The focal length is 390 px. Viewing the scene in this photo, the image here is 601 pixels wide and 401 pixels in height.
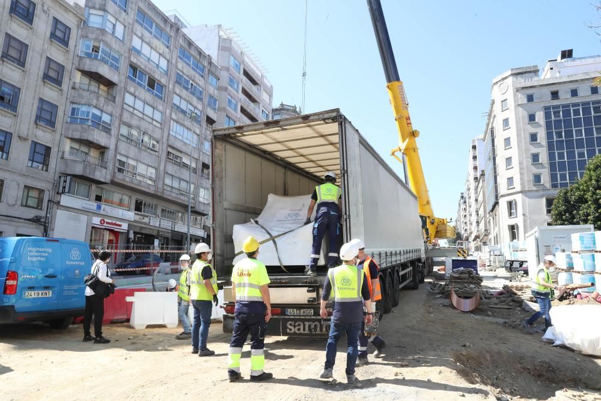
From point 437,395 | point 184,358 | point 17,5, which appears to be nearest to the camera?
point 437,395

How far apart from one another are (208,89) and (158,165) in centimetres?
1100

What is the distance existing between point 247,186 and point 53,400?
16.9 ft

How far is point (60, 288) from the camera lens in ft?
23.8

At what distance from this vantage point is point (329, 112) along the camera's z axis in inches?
268

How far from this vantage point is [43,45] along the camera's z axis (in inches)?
925

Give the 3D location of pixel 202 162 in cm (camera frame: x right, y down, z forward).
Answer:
(-942, -363, 3734)

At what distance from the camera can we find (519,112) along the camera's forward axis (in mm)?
46219

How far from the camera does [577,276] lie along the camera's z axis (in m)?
12.0

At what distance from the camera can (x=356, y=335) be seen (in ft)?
15.1

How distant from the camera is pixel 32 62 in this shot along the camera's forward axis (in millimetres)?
22797

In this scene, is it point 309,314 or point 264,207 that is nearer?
point 309,314

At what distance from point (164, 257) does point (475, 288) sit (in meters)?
17.8

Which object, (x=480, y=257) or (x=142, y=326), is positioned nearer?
(x=142, y=326)

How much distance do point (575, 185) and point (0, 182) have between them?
38462 millimetres

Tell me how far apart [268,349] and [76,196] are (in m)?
23.0

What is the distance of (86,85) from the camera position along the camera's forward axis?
85.6ft

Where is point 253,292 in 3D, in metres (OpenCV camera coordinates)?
(-0.56, 1.11, 4.70)

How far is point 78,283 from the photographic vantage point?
7.62 m

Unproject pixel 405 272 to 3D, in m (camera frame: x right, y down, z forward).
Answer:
(3.36, 2.29, 12.48)

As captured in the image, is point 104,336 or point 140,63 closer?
point 104,336

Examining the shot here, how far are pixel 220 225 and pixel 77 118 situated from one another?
22872 millimetres

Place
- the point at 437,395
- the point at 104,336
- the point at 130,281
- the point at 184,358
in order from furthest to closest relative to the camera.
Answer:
the point at 130,281 → the point at 104,336 → the point at 184,358 → the point at 437,395
